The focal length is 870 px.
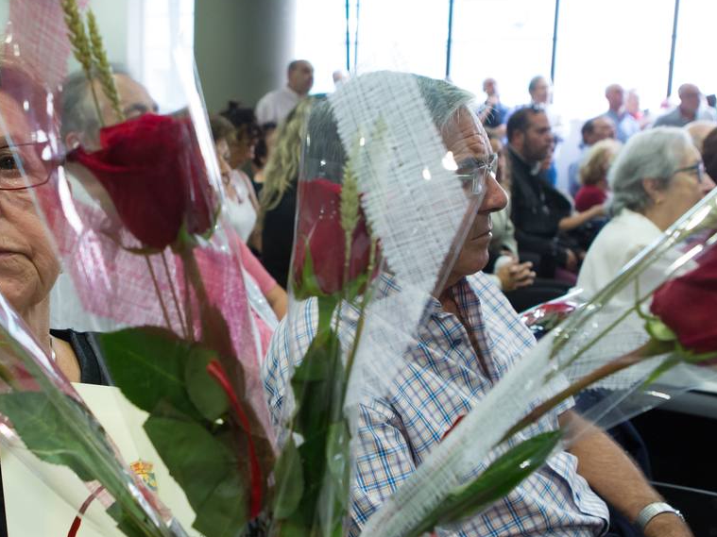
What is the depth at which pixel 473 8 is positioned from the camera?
1138cm

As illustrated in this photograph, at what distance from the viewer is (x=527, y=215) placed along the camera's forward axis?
501 centimetres

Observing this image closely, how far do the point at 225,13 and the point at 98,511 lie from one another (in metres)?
6.66

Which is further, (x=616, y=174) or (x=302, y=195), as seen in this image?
(x=616, y=174)

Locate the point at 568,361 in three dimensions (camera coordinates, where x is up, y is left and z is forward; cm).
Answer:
(-6, -14, 62)

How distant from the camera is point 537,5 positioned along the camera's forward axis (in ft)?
36.1

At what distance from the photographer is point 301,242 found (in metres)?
0.61

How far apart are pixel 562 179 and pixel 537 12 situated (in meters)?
2.15

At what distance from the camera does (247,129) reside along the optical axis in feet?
17.0

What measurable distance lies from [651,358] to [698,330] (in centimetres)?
4

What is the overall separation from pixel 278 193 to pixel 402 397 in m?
1.97

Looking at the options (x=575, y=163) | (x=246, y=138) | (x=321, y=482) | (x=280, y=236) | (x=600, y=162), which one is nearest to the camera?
(x=321, y=482)

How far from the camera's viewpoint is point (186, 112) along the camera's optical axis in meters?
0.56

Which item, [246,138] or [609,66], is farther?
[609,66]

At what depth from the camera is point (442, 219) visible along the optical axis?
1.99ft

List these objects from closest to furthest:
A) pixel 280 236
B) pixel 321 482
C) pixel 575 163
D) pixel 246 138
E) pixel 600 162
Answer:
pixel 321 482 < pixel 280 236 < pixel 246 138 < pixel 600 162 < pixel 575 163

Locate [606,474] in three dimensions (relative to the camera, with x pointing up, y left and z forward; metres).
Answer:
(-0.38, -0.45, 1.66)

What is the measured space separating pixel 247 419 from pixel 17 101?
27cm

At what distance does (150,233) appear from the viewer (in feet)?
1.78

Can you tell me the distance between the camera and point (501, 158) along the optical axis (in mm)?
4415

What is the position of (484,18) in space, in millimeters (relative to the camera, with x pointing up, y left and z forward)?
(3173, -1557, 11453)

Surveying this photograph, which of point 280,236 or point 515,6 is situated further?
point 515,6

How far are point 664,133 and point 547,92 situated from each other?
6805 millimetres
